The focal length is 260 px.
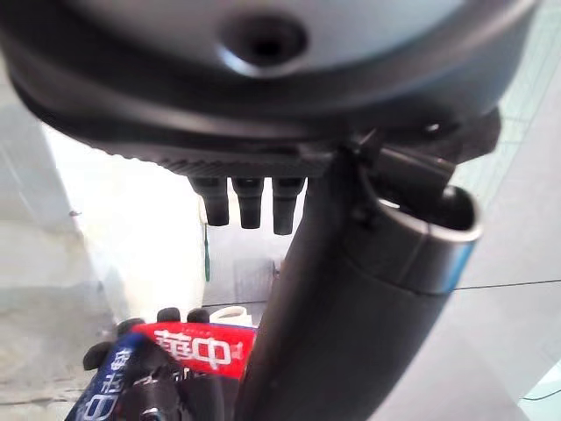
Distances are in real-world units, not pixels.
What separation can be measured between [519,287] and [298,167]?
1.288 meters

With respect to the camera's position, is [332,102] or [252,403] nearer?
[332,102]

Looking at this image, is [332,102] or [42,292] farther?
[42,292]

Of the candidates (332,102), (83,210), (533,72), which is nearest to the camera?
(332,102)

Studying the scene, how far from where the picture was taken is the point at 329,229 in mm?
61

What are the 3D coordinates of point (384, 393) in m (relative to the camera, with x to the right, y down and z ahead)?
(0.027, 0.045, 0.069)

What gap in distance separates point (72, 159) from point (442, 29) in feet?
0.555

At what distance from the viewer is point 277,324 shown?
0.075 m

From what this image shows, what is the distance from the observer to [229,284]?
91.6cm

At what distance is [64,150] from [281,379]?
0.492 ft

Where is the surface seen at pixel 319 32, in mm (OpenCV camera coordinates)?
(6, -31, 43)

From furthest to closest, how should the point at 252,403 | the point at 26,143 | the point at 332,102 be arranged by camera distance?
the point at 26,143
the point at 252,403
the point at 332,102

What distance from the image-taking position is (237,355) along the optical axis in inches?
7.05

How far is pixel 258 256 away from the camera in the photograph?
858mm

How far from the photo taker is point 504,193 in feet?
2.688

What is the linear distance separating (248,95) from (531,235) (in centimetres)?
121.6

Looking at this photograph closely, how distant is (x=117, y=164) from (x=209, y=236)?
61.9 cm

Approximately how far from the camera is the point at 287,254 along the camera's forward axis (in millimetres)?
76

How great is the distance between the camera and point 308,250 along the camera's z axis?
0.066 m

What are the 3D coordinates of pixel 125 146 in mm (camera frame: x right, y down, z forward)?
(-34, -16, 58)

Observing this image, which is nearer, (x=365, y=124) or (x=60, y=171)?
(x=365, y=124)

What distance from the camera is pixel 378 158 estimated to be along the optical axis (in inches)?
2.13

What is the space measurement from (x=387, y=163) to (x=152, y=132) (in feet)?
0.161
